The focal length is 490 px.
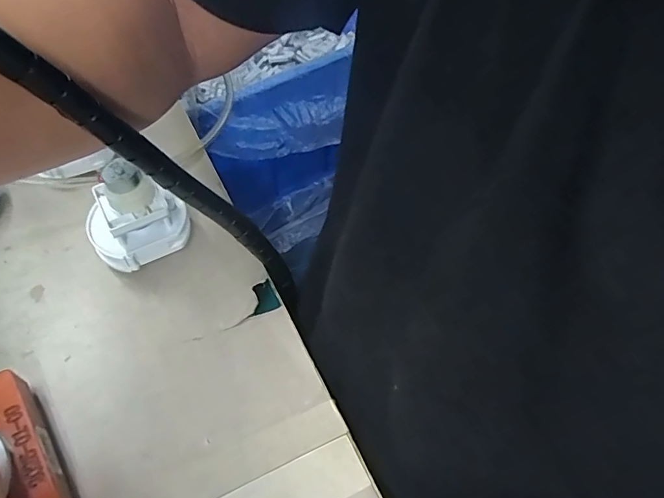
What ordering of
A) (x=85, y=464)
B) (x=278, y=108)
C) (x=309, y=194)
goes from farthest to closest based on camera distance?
(x=309, y=194) > (x=278, y=108) > (x=85, y=464)

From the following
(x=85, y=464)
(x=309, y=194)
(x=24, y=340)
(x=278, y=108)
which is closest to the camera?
(x=85, y=464)

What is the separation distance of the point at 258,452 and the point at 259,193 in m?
0.697

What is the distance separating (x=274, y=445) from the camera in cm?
29.3

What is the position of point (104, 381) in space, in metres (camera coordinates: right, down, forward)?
(-0.148, 0.086, 0.307)

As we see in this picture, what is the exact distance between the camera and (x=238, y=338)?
0.330 meters

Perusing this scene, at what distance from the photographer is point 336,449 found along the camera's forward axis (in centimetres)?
29.6

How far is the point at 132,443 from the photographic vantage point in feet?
0.946

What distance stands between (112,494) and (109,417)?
0.045 metres

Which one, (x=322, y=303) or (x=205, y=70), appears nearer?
(x=205, y=70)

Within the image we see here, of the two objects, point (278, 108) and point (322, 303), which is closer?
point (322, 303)

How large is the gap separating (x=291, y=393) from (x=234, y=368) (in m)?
0.042

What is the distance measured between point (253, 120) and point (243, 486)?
57.9 centimetres

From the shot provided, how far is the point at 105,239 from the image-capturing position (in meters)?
0.331

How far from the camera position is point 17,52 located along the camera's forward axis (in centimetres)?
16.5

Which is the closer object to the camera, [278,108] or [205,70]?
[205,70]

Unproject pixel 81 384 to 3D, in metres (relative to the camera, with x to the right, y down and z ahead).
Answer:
(-0.162, 0.088, 0.304)

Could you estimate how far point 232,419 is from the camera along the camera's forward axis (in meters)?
0.301

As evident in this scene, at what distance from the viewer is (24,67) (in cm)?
16.9

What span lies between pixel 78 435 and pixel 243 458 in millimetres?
102

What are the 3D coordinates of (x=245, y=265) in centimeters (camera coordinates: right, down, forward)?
(-6.3, 1.2, 35.2)

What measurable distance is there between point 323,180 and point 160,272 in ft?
2.256

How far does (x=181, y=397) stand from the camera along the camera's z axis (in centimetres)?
30.7
